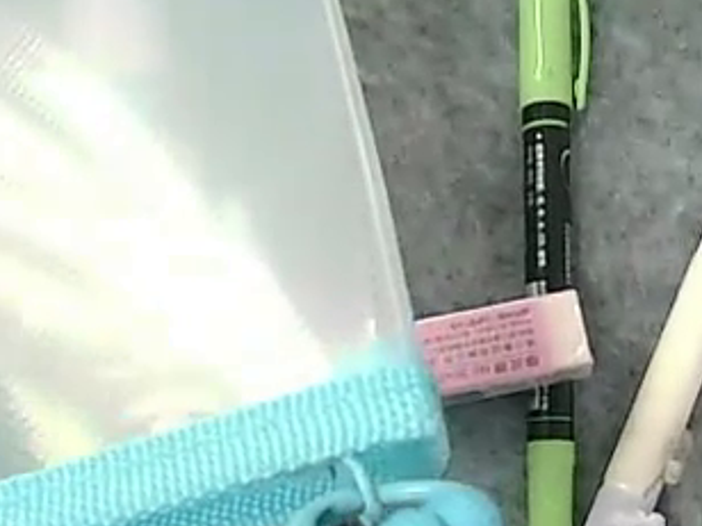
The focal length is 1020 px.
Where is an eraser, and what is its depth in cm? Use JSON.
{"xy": [504, 342], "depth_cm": 20.6}
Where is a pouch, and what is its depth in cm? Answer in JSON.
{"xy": [30, 196], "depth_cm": 21.0}
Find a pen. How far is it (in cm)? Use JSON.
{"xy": [545, 196], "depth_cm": 22.5}
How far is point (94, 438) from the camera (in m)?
0.194
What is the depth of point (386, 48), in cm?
23.6
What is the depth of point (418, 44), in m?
0.238
